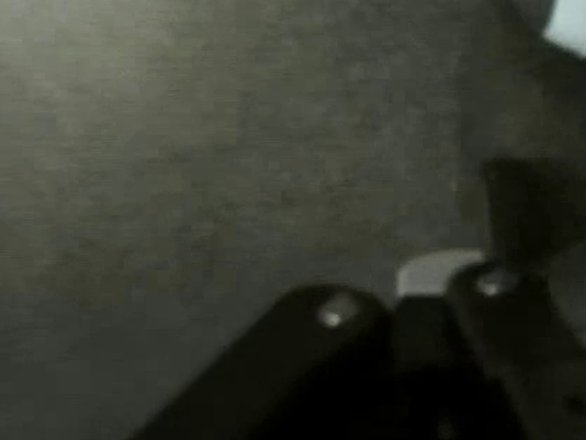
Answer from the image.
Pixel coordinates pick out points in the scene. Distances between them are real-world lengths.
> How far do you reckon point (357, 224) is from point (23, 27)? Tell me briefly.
Roughly 6.1 cm in a straight line.
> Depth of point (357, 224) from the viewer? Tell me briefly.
Depth: 17.7 cm.
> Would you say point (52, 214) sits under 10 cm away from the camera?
no
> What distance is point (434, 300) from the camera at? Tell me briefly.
Depth: 13.1 cm.
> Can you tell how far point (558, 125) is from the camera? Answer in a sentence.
Point (558, 125) sits about 16.2 cm away.
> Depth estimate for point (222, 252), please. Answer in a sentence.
The depth is 18.3 cm.
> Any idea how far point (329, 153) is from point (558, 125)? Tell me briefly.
3.8 cm
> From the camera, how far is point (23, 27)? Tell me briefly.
16.5 cm, roughly.
